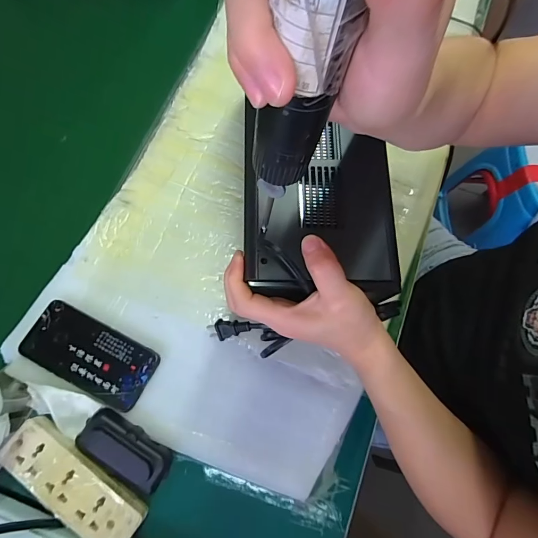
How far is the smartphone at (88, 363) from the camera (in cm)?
43.3
